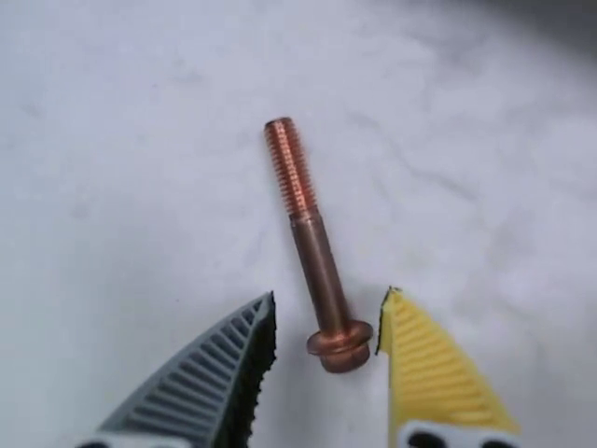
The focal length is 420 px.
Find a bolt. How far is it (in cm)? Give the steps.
Position in the image: (312, 248)
Endpoints: (299, 138), (346, 372)
Size in pixels = √((346 - 299)² + (372 - 138)²) = 239 px
True size ≈ 7.2 cm
Depth = focal length × true size / size in pixels = 420 × 7.2 / 239 = 12.7 cm
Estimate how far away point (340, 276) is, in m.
0.14
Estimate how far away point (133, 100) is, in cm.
13.8
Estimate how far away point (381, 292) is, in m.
0.14
